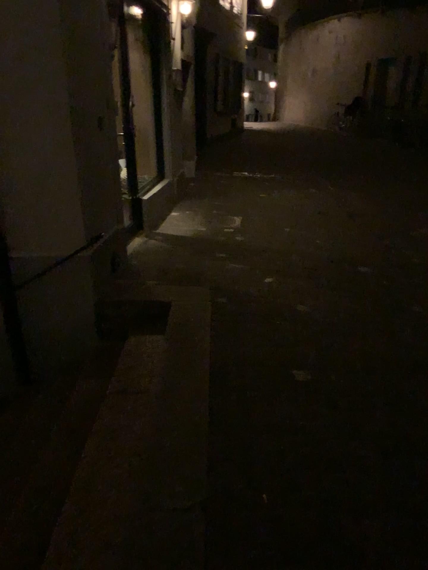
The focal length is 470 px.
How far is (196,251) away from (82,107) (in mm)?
1844

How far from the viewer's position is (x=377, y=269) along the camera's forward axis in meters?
4.23

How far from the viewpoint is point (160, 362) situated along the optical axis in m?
2.86

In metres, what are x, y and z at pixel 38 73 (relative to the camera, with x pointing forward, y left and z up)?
(2.97, 1.10, 1.29)

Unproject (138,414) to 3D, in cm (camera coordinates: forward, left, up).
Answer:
(243, 39, -70)

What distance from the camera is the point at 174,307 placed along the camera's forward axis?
3.42 metres

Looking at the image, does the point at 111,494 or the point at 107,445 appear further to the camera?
the point at 107,445

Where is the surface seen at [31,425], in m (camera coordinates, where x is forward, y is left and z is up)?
(3.07, 1.18, -0.96)

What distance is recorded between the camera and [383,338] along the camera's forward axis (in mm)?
3008

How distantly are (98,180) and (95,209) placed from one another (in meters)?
0.23

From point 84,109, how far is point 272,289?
191 centimetres

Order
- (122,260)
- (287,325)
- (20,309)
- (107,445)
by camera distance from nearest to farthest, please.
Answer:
(107,445)
(287,325)
(20,309)
(122,260)

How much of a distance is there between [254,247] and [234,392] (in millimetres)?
2621

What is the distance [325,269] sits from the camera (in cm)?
420

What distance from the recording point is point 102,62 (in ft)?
11.9

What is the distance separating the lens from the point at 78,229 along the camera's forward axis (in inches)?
132

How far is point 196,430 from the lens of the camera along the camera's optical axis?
83.4 inches

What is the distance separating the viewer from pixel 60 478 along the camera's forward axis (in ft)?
7.43

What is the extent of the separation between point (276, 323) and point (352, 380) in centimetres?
75

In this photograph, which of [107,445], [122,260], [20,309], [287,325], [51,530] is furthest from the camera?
[122,260]

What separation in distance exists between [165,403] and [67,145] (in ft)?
6.07

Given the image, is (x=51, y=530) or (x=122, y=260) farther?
(x=122, y=260)

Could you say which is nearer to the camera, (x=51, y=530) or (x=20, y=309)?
(x=51, y=530)
